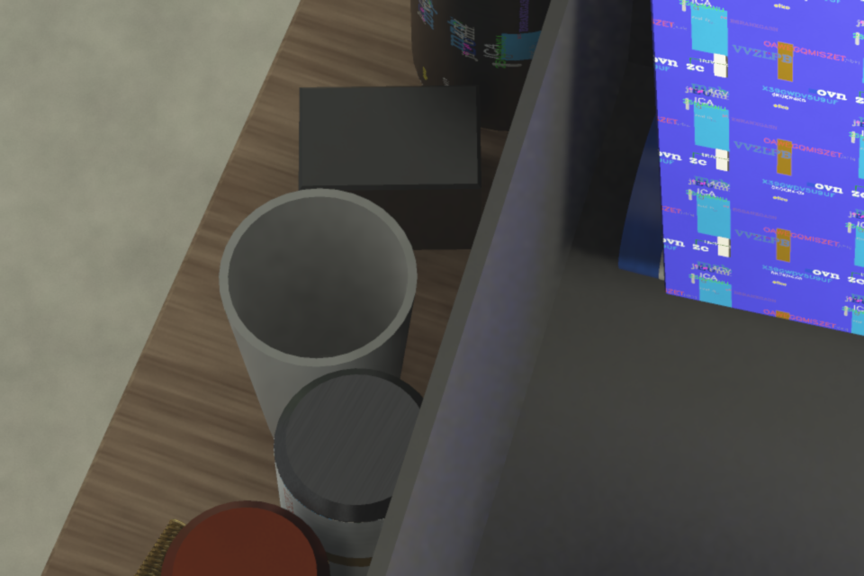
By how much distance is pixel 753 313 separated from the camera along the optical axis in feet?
4.059

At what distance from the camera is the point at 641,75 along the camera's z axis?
128.1cm

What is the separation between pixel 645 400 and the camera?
4.011 ft

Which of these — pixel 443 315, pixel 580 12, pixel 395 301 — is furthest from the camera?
pixel 443 315

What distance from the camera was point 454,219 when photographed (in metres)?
1.229

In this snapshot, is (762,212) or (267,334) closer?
(762,212)

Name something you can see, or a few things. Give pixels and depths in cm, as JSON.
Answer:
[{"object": "block", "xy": [399, 155], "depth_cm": 121.3}]

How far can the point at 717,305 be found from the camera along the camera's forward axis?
4.064 feet

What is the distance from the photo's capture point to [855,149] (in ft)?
3.475

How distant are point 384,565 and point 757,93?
199mm

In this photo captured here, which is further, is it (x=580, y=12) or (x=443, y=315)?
(x=443, y=315)

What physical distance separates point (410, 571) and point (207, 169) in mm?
1171

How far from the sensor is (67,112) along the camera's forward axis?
2.189 m

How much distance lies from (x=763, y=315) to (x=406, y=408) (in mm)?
206

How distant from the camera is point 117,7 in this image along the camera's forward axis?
2.223 metres

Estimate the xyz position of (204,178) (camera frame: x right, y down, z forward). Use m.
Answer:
(-0.145, -0.070, 2.167)

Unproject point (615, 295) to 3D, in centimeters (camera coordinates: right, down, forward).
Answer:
(6.7, 0.3, 124.1)
